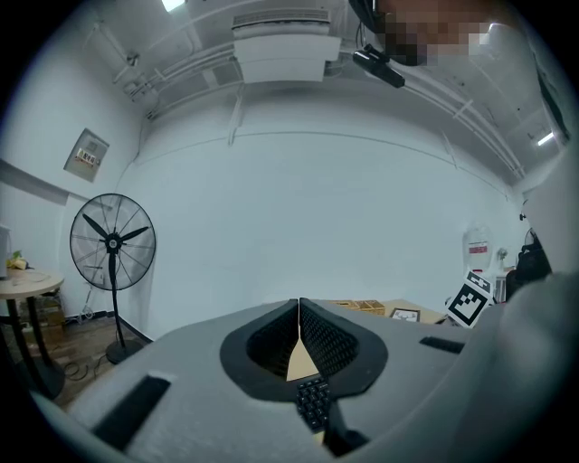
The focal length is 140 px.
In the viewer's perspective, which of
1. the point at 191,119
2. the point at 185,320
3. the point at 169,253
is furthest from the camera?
the point at 191,119

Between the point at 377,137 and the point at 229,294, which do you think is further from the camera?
the point at 377,137

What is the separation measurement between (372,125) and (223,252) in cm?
178.4

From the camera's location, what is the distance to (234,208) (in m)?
0.931

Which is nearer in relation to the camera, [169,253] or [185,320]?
[185,320]

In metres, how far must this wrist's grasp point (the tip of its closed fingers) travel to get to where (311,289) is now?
0.787

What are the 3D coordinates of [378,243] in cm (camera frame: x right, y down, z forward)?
(59.6, 8.4, 86.7)

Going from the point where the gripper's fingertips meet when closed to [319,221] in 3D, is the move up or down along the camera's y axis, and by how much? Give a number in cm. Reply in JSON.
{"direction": "up", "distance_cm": 12.5}

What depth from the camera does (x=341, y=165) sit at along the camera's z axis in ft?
3.202

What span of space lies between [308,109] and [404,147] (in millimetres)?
1050

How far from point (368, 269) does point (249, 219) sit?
0.881m

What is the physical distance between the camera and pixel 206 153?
3.391 ft

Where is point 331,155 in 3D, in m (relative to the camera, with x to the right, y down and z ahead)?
(0.305, -0.607, 0.992)

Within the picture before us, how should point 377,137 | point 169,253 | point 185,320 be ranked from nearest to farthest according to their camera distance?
point 185,320, point 169,253, point 377,137

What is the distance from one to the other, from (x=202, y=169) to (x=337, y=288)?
4.674ft

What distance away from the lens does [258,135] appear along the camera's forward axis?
1.046 m

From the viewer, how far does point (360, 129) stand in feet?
3.432

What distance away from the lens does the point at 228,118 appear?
3.622 feet

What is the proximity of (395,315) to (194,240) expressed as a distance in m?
1.367

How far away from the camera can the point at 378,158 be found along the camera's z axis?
3.239ft

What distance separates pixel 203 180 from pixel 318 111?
1.287 metres

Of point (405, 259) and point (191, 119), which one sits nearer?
point (405, 259)

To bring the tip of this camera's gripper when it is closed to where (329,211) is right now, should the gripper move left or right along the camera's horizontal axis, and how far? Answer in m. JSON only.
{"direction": "right", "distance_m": 0.241}

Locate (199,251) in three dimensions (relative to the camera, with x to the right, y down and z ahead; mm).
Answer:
(-687, 148, 882)

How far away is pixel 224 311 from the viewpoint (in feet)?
2.642

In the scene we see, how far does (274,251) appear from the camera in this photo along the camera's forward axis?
871 millimetres

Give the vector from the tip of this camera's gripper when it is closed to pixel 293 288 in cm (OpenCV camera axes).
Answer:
(-0.7, 30.9, 71.7)
